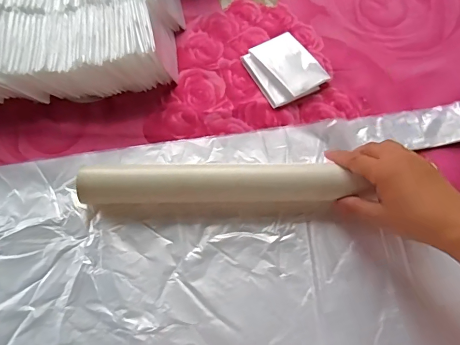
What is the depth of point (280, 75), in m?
0.464
